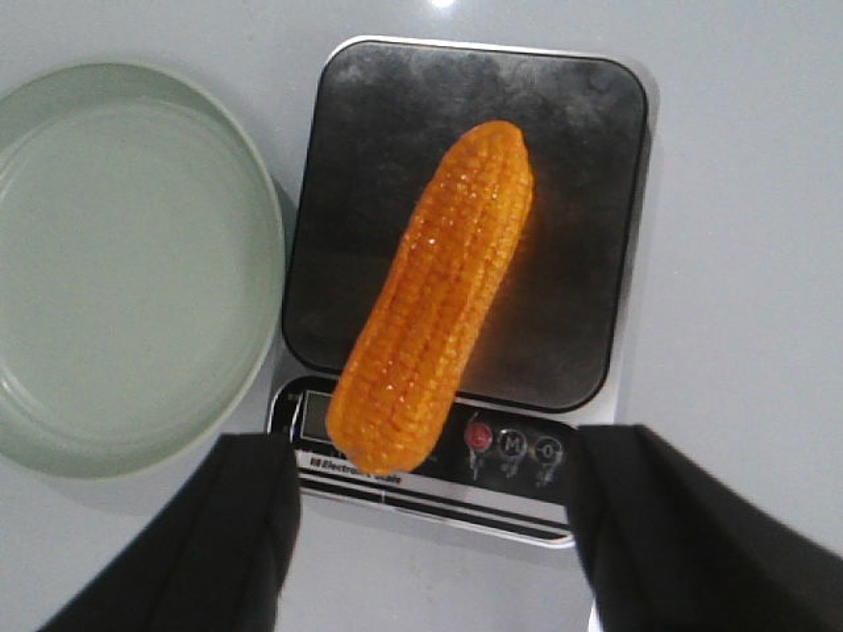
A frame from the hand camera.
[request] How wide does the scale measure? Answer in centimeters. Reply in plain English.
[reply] About 13.8 centimeters across.
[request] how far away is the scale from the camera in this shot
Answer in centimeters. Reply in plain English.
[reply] Maybe 27.5 centimeters.
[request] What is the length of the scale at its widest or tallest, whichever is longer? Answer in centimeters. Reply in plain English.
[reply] I'd put the scale at 19.9 centimeters.
